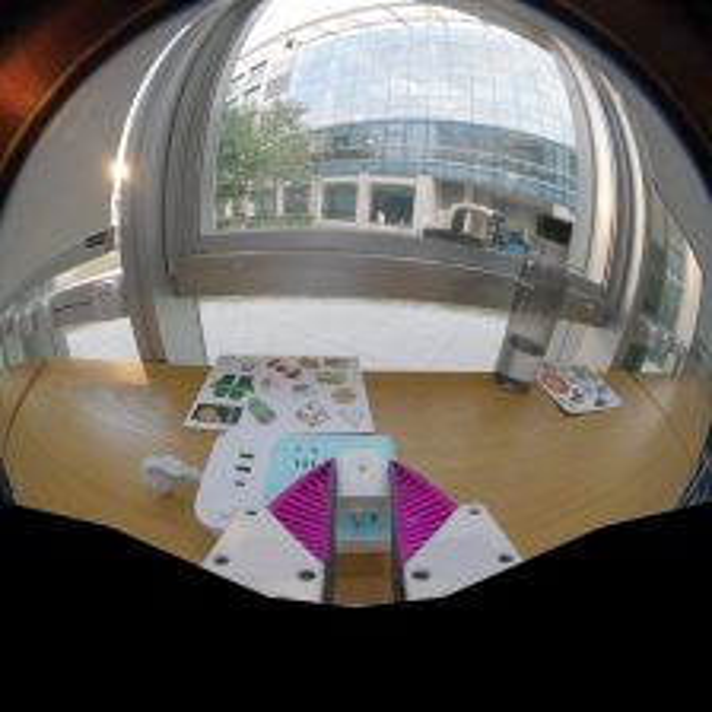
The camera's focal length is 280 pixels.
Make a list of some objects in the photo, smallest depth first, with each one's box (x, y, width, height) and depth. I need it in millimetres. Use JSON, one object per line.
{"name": "white power plug", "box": [337, 448, 54, 64], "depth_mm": 142}
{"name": "white power plug", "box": [140, 455, 60, 41], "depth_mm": 166}
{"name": "white blue power strip", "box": [194, 432, 203, 121], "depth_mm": 194}
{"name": "transparent water bottle", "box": [493, 216, 79, 178], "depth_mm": 290}
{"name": "sticker sheet", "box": [184, 356, 191, 79], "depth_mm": 327}
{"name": "sticker sheet", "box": [537, 362, 86, 51], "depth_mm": 365}

